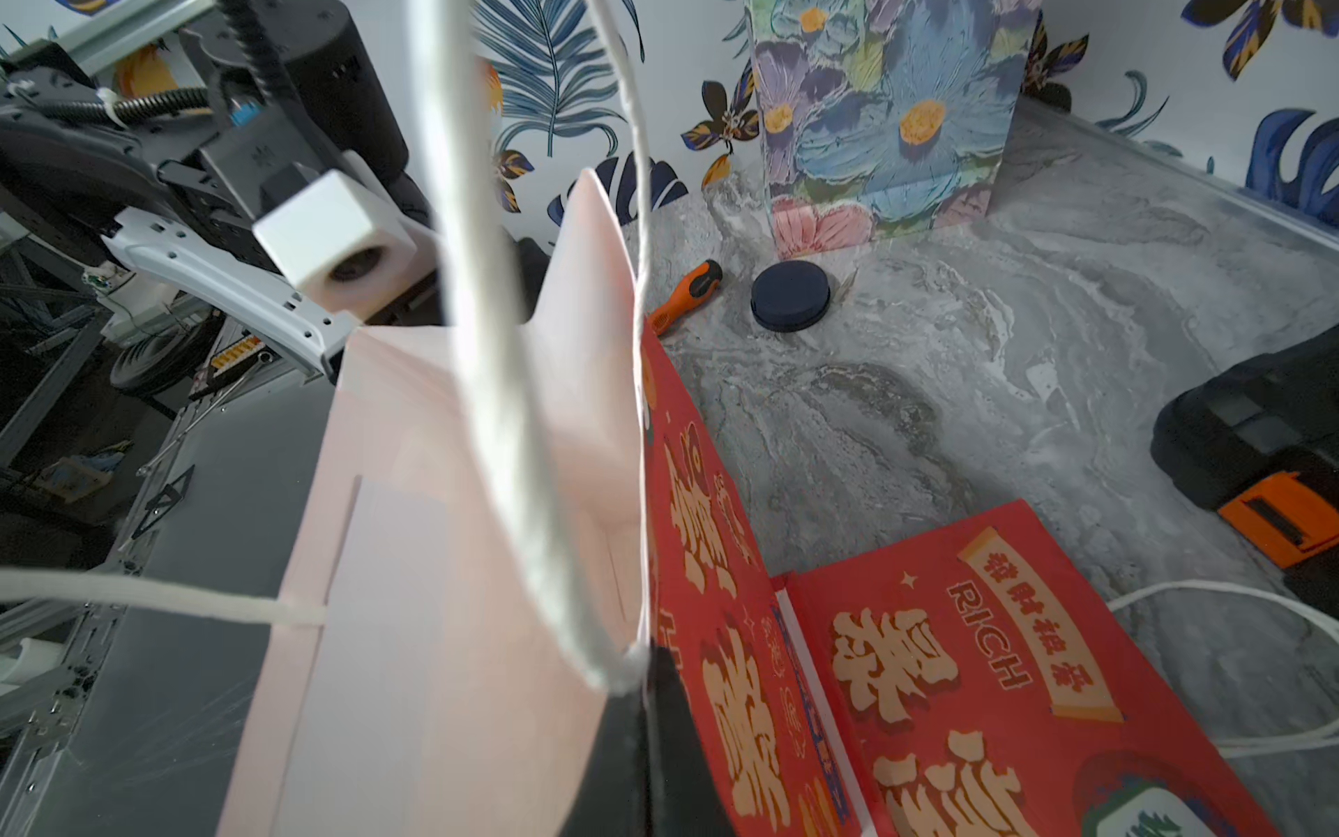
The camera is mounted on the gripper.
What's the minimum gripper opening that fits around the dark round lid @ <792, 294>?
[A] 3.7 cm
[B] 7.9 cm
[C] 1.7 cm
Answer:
[B] 7.9 cm
